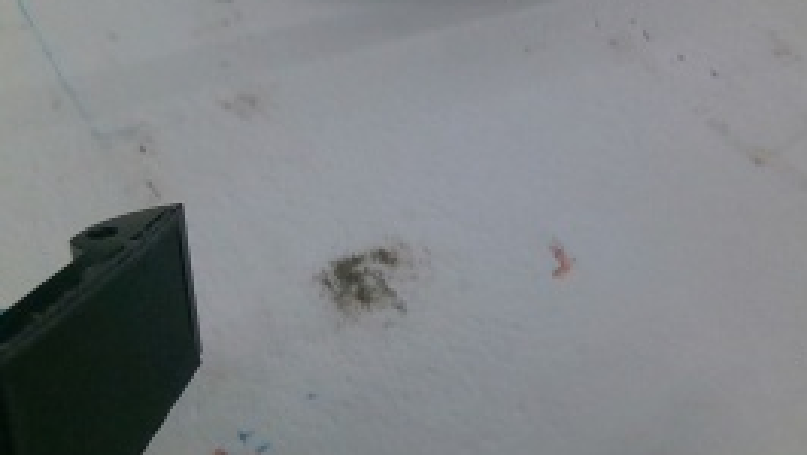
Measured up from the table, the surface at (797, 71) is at 0.000 m.
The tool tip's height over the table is 0.060 m.
